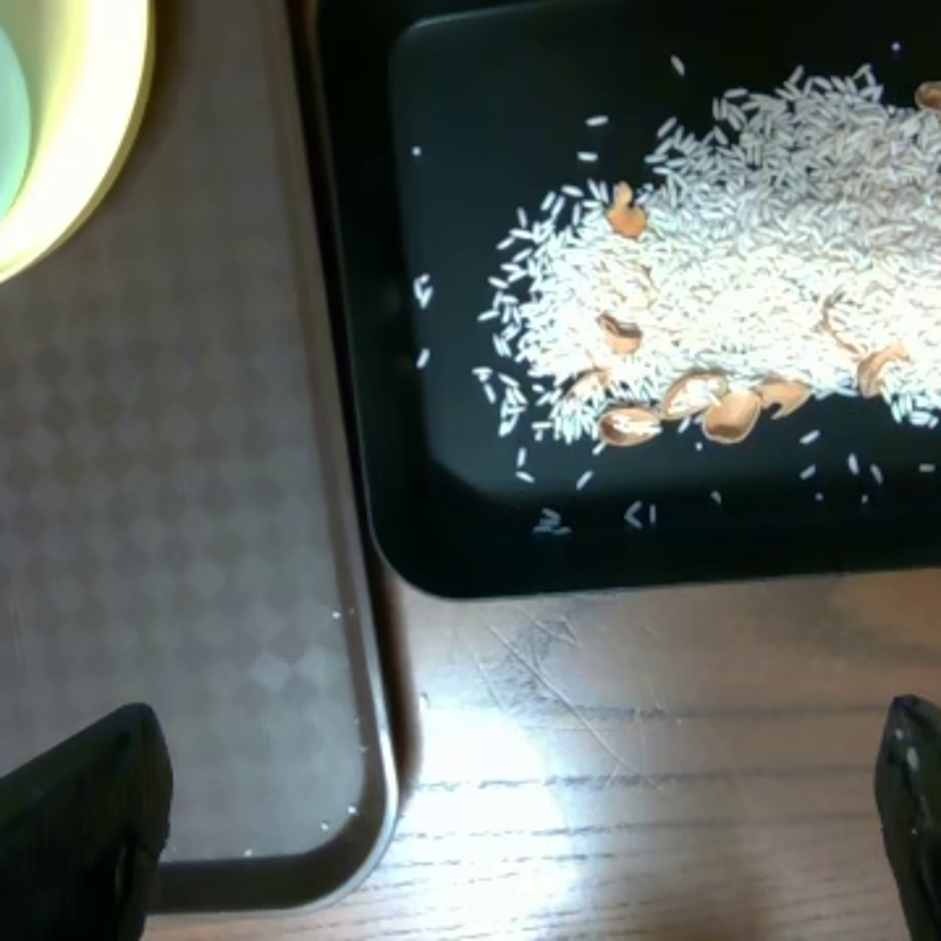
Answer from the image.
[request] State the lateral offset of the yellow plate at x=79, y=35 with respect to the gripper tips. A rough figure will do. Write numbers in words.
[reply] Fourteen centimetres left.
[request] Which way should you move, and how far in each direction, so you point directly at the black tray at x=457, y=77? A rough figure will do. Write numbers in words.
[reply] Two centimetres left, seven centimetres up.
[request] How much higher or lower than the tool line is the yellow plate, as seen by the wrist camera? A rough figure will do. Write numbers in words.
[reply] Eight centimetres up.
